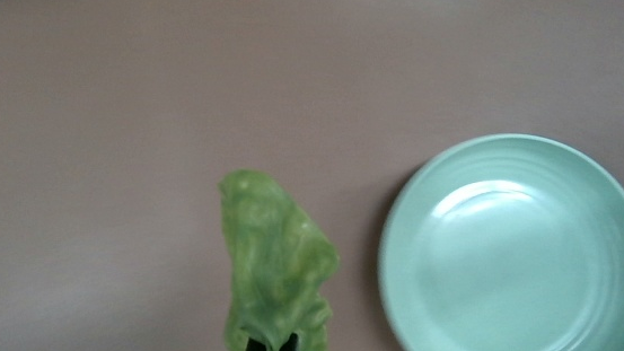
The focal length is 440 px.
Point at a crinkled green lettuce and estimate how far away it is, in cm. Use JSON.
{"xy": [274, 257], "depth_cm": 16.0}
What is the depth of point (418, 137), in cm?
34.6
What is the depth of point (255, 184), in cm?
17.0
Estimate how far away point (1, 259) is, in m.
0.340
